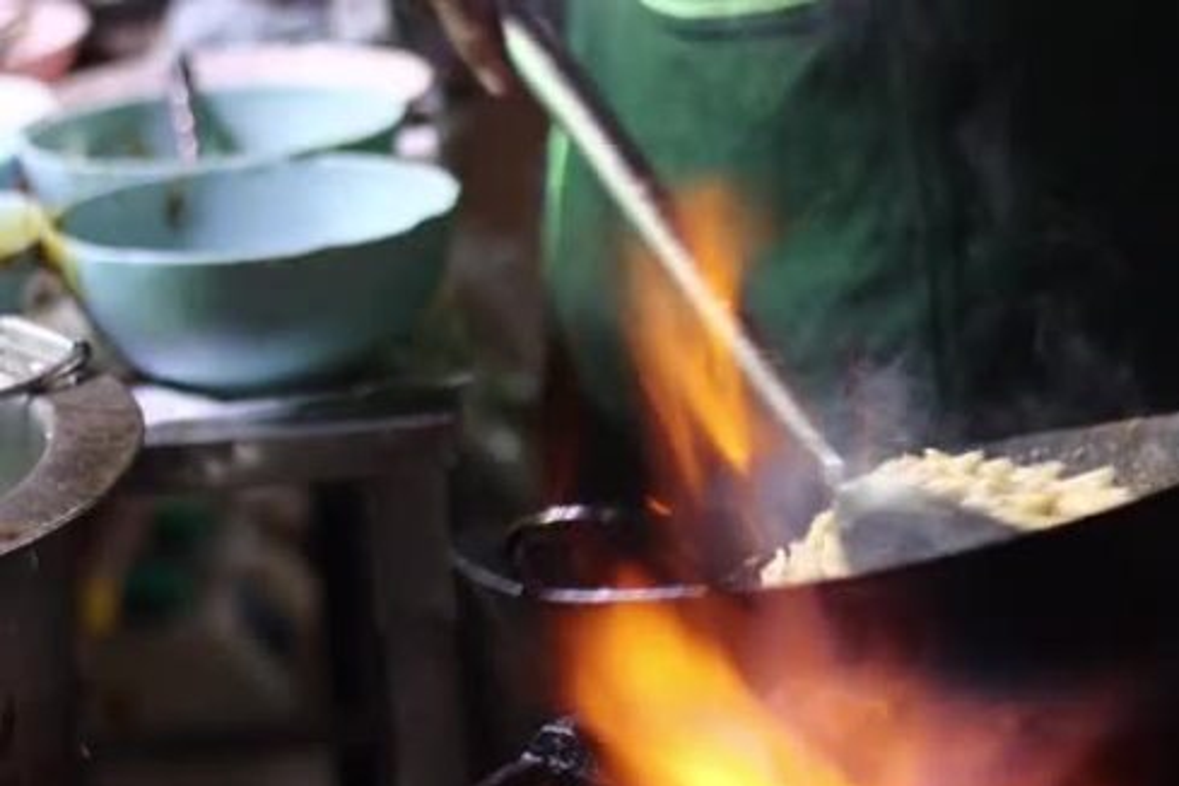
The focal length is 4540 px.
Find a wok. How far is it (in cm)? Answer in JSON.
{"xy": [1078, 575], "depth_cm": 170.1}
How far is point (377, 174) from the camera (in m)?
2.31
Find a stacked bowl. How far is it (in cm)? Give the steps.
Pixel: (242, 232)
Endpoints: (44, 208), (444, 251)
Size in pixels = sqrt((444 - 44)**2 + (251 - 208)**2) = 402 px
True size ~ 20.1 cm
Depth = focal length * true size / size in pixels = 4540 * 20.1 / 402 = 227.0 cm
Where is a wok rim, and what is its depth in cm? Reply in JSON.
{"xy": [517, 587], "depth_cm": 177.0}
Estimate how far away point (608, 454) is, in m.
2.29
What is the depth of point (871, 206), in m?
2.19
